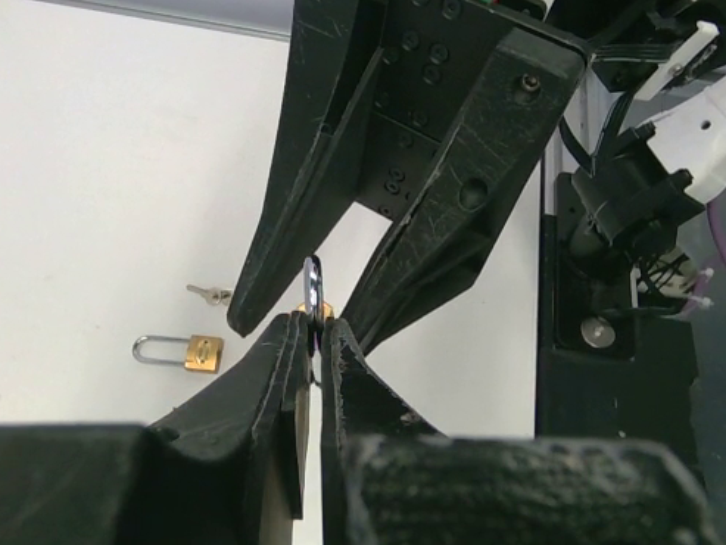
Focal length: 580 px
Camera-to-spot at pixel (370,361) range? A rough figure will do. 0.50 m.
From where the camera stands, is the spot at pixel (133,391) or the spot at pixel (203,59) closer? The spot at pixel (133,391).
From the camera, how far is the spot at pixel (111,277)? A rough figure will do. 0.51 m.
